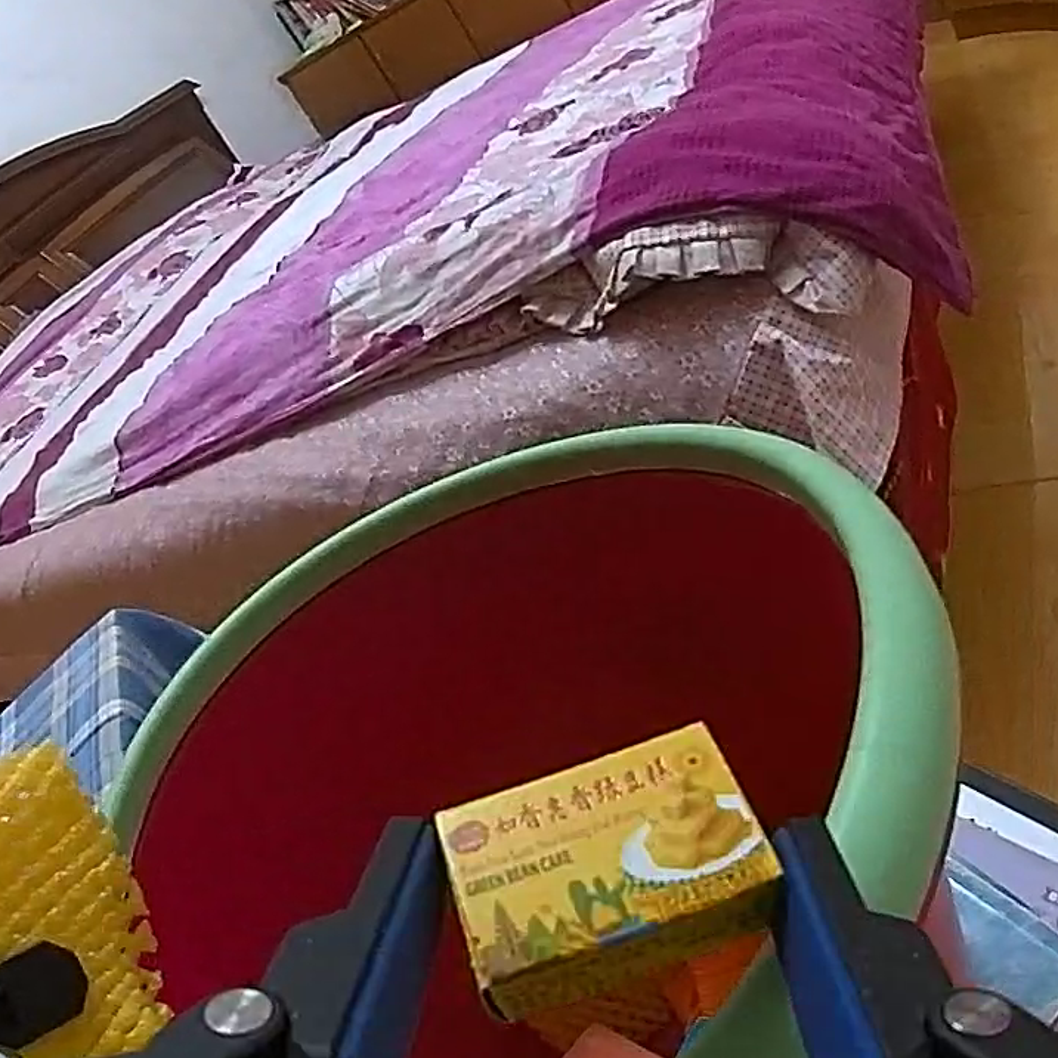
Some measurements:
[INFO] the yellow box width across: 3.9 centimeters
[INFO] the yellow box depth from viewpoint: 11.0 centimeters
